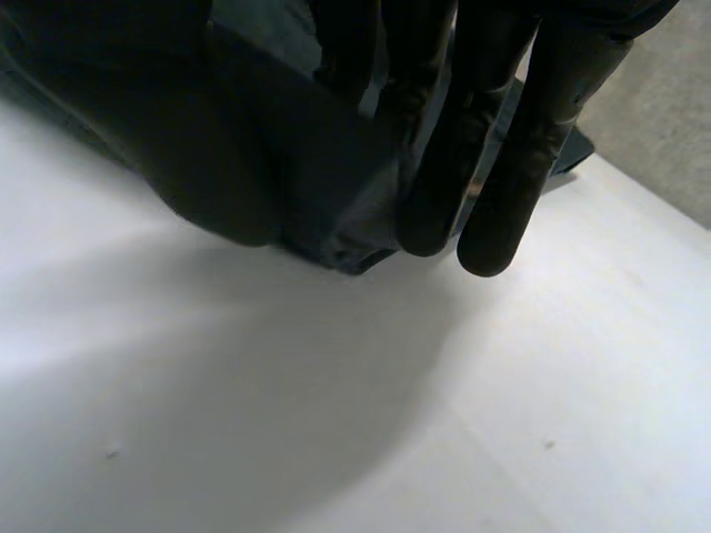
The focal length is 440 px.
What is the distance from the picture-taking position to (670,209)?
50.4 centimetres

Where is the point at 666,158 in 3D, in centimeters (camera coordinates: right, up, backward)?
(37.5, 12.5, -51.7)

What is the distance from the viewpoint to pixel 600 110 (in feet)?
1.816

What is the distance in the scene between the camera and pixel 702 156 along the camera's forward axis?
1.621 ft

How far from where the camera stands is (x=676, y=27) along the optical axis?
0.488 metres

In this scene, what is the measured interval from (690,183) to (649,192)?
0.042 m

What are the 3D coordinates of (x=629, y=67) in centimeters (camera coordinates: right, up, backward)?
(33.6, 23.7, -52.4)

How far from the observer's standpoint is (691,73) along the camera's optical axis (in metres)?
0.487

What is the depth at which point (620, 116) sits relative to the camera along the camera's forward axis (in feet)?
1.771

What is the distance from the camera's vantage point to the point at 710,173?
493 mm

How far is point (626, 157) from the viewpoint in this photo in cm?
54.4

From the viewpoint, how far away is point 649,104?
518 mm

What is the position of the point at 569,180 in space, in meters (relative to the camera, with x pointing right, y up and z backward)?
(0.229, 0.087, -0.459)
